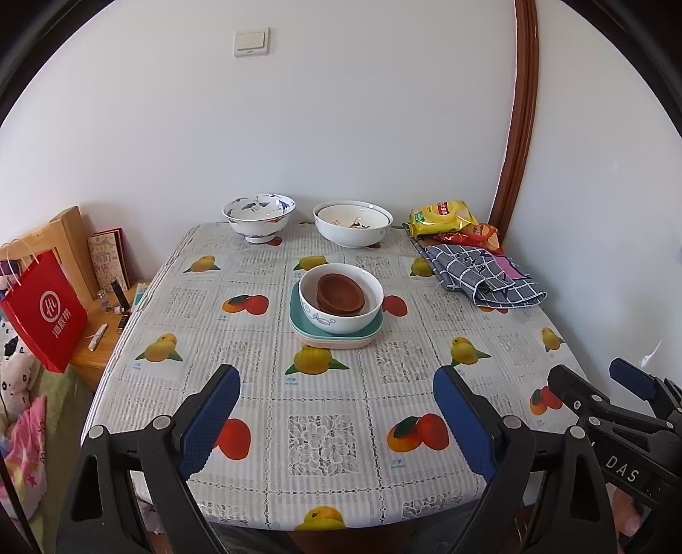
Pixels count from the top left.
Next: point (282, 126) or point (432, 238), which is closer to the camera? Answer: point (282, 126)
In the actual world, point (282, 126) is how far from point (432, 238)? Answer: ~0.506 m
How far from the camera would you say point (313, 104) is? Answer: ~0.539 m
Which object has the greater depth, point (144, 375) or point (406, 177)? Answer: point (406, 177)
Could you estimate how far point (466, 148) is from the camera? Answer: ~0.636 m
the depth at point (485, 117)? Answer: ~0.568 m
